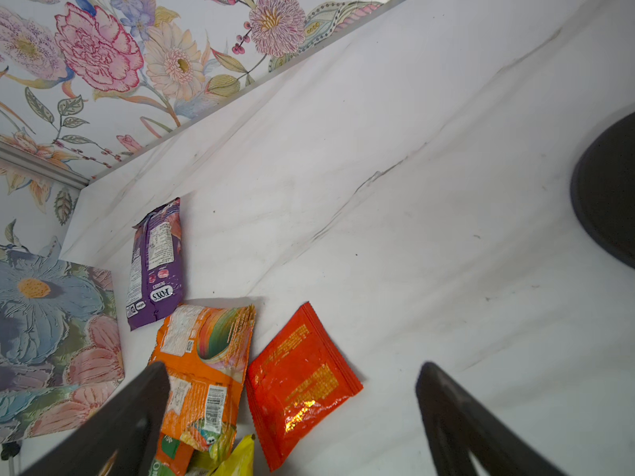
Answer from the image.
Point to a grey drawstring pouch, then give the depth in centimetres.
The camera can't see the grey drawstring pouch from here.
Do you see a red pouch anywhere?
yes
